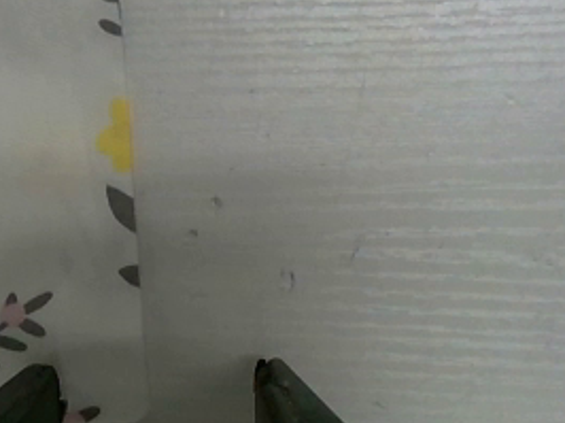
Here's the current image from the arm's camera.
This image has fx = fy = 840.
Along the camera's viewing axis, pixel (561, 243) is 15.1 centimeters out.
From where the picture was taken, pixel (466, 64) is about 14.7 centimeters away.
The camera is separated from pixel (461, 143) by 14.9 centimeters.
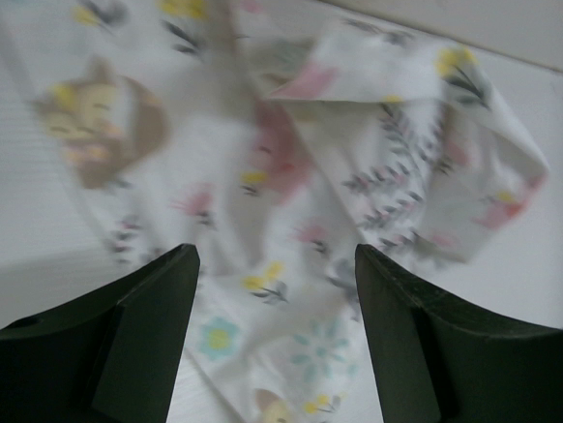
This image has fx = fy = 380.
Along the camera's viewing axis, pixel (270, 173) is 25.0 centimeters out.
From where the picture was taken, pixel (353, 126) is about 29.3 centimeters away.
The camera is separated from pixel (282, 35) by 25.0 centimeters.
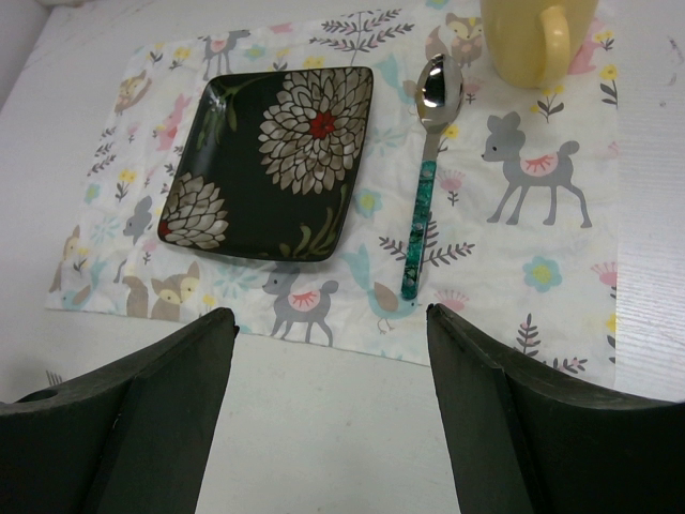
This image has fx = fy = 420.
Along the camera's viewing axis, pixel (273, 375) is 34.8 centimeters out.
From where the picture was taken, pixel (111, 407) is about 7.2 centimeters away.
The camera is separated from pixel (619, 145) by 30.9 centimeters.
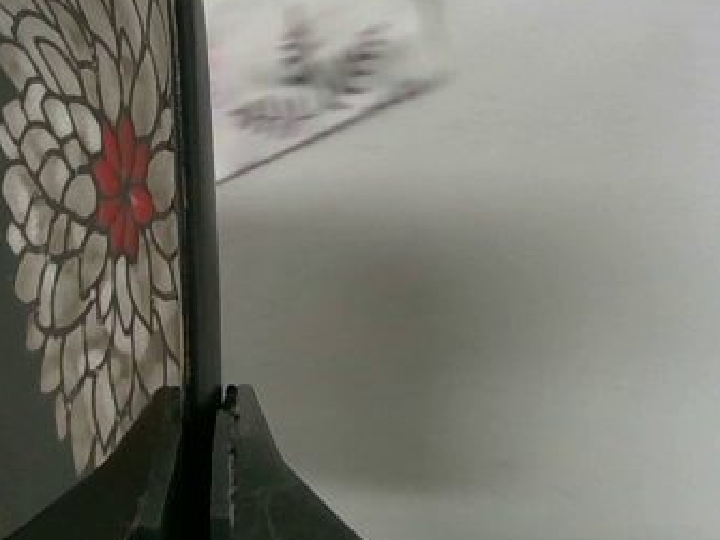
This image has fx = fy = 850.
Along the camera's viewing axis, pixel (410, 333) is 27.9 centimeters out.
From where the picture was taken, pixel (129, 183) is about 17.6 centimeters away.
The camera is separated from pixel (54, 118) by 19.8 centimeters.
